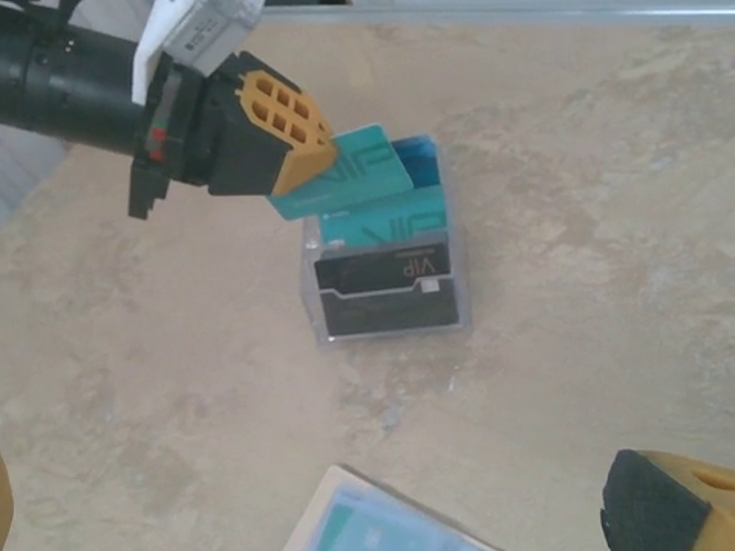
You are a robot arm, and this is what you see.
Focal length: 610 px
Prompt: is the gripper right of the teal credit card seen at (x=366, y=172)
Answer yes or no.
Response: no

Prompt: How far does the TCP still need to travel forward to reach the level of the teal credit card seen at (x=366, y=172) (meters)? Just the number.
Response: 0.266

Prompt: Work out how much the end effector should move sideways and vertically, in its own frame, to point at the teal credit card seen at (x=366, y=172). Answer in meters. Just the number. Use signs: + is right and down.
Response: (0.032, 0.038)

